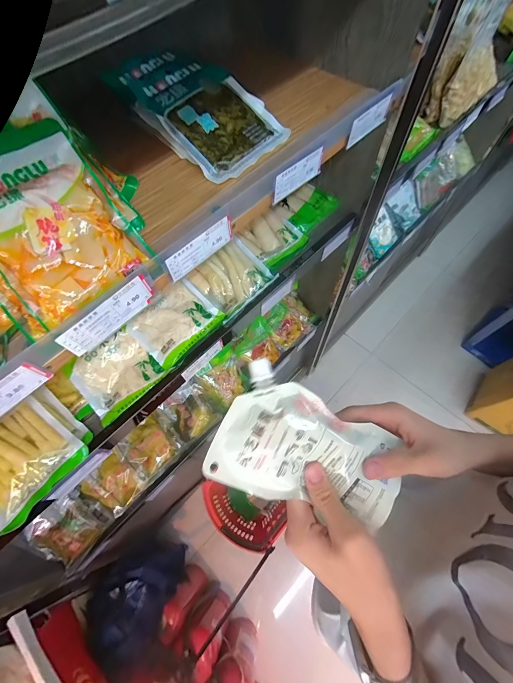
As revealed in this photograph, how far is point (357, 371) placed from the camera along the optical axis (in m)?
1.735

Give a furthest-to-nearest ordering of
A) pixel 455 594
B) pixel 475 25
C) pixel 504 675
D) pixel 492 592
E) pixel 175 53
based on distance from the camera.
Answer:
pixel 475 25, pixel 175 53, pixel 455 594, pixel 492 592, pixel 504 675

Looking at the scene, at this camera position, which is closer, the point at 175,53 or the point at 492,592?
the point at 492,592

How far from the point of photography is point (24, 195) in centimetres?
27.6

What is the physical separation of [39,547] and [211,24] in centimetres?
127.4

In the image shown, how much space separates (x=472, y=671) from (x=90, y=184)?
0.546 m

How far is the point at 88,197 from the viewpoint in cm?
30.5

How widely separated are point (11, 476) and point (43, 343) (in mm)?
303

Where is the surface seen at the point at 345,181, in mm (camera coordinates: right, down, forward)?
(200, -361, 658)

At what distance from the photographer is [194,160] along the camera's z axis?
395mm

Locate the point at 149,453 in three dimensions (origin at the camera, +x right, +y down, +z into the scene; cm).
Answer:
(-32.7, 34.4, 89.5)

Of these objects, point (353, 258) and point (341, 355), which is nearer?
point (353, 258)

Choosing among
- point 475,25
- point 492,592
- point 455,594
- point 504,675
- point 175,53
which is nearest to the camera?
point 504,675

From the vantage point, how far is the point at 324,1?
1.451 feet

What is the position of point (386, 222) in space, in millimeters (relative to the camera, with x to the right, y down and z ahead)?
(523, -481, 1176)

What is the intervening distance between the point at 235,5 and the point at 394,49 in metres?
0.329

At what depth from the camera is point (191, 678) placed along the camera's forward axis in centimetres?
90.0

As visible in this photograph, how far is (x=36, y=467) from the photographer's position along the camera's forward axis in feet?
1.447

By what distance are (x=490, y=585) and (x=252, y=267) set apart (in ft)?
1.719

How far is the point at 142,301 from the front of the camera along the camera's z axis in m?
0.328

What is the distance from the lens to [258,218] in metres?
0.623

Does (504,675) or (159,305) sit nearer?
(504,675)

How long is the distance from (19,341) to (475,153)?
1.913m
